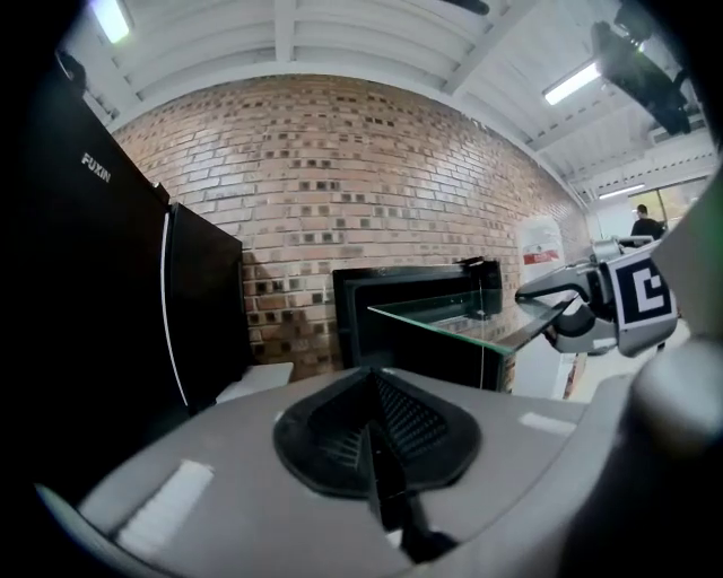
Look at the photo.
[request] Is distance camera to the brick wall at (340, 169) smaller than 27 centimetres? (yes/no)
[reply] No.
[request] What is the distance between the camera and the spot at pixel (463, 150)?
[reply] The spot at pixel (463, 150) lies at roughly 84.8 centimetres from the camera.
